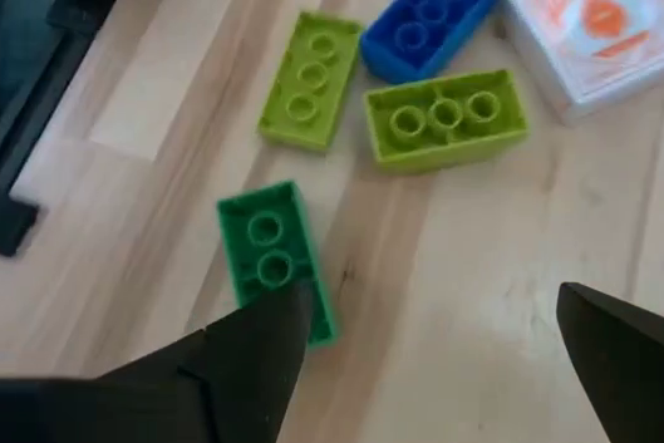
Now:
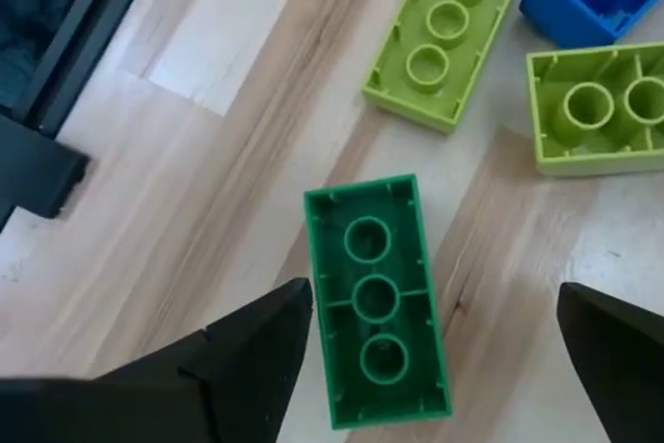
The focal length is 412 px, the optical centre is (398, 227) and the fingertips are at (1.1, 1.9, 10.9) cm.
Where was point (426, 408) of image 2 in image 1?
[317, 339]
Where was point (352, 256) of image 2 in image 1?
[254, 242]
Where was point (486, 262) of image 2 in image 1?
[362, 241]
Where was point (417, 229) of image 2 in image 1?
[298, 215]
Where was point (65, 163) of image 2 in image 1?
[19, 213]
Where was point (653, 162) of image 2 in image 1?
[456, 153]
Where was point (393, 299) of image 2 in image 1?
[287, 267]
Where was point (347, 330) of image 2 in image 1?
[259, 296]
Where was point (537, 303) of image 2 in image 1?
[403, 263]
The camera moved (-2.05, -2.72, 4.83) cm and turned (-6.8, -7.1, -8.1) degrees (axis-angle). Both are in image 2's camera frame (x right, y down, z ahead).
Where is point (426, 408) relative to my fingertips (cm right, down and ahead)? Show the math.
Match in image 1: (317, 339)
Lens distortion: small
Corrected for the turn = (317, 339) rotated by (6.8, 7.1, 8.1) degrees = (359, 278)
Shift in y = 278 - 408 = -130 px
Pixels from centre = 278 - 227 = 51 px
Depth = (focal length · move down - pixels from centre · move ahead) / shift = (412 · (-2.72) - 51 · 4.83) / (-130) = (-1120.64 - 246.33) / (-130) = -1366.97 / (-130) = 10.5 cm
Right of the camera = (x - centre x) · depth / focal length = (426 - 398) · 10.5 / 412 = 0.7 cm
Down from the camera = (y - centre y) · depth / focal length = (408 - 227) · 10.5 / 412 = 4.6 cm
Offset = (right, down, depth) - fingertips = (0.7, 4.6, 10.5) - (1.1, 1.9, 10.9) = (-0.4, 2.7, -0.4) cm
Is that point where the fingertips would close? no
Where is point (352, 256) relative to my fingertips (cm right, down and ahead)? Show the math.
Match in image 1: (254, 242)
Lens distortion: small
Corrected for the turn = (254, 242) rotated by (6.8, 7.1, 8.1) degrees = (311, 177)
Shift in y = 177 - 256 = -79 px
Pixels from centre = 177 - 227 = -50 px
Depth = (focal length · move down - pixels from centre · move ahead) / shift = (412 · (-2.72) - (-50) · 4.83) / (-79) = (-1120.64 - (-241.5)) / (-79) = -879.14 / (-79) = 11.1 cm
Right of the camera = (x - centre x) · depth / focal length = (352 - 398) · 11.1 / 412 = -1.2 cm
Down from the camera = (y - centre y) · depth / focal length = (256 - 227) · 11.1 / 412 = 0.8 cm
Offset = (right, down, depth) - fingertips = (-1.2, 0.8, 11.1) - (1.1, 1.9, 10.9) = (-2.3, -1.1, 0.2) cm
Is that point where the fingertips would close? maybe
